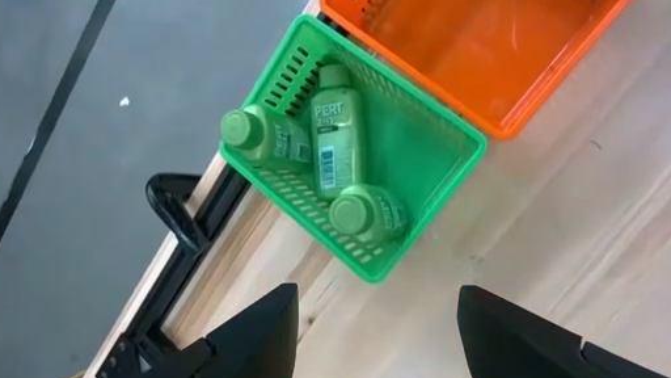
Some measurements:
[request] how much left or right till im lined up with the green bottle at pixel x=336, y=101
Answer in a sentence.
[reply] Compared with the fingertips, the green bottle at pixel x=336, y=101 sits off to the side by 1.4 centimeters to the left.
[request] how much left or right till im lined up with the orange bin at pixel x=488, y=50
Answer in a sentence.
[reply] Compared with the fingertips, the orange bin at pixel x=488, y=50 sits off to the side by 9.0 centimeters to the right.
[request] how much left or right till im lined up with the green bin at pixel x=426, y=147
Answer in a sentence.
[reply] Compared with the fingertips, the green bin at pixel x=426, y=147 sits off to the side by 5.1 centimeters to the right.
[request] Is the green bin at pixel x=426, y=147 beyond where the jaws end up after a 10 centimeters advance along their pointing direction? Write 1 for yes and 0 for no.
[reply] 1
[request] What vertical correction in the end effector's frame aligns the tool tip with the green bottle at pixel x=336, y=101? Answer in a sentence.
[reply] The TCP, moving up or down in the gripper frame to center on the green bottle at pixel x=336, y=101, needs to go 4.3 centimeters up.
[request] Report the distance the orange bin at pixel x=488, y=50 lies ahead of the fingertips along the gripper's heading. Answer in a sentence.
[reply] The forward offset of the orange bin at pixel x=488, y=50 from the gripper's fingertips along the gripper's axis is 22.0 centimeters.
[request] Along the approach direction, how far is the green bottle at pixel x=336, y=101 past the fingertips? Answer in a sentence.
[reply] The forward offset of the green bottle at pixel x=336, y=101 from the gripper's fingertips along the gripper's axis is 22.1 centimeters.
